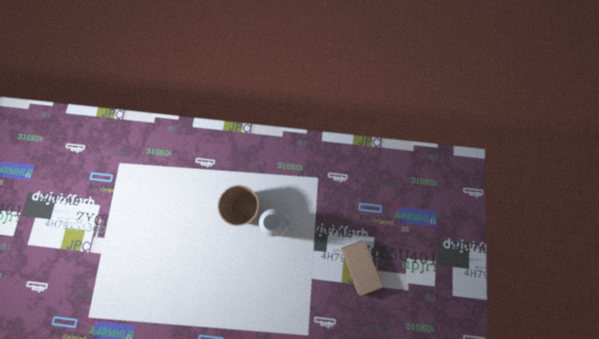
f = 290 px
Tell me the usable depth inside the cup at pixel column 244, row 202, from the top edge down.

8.3 cm

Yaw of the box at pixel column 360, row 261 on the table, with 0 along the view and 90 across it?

19 deg

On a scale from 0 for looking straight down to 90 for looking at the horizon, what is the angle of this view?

12 deg

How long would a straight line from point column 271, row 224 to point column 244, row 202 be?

16.4 cm

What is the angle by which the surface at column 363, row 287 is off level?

0 deg

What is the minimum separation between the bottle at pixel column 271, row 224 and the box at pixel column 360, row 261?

13.1 cm

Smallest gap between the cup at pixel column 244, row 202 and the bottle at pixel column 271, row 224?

1.2 cm

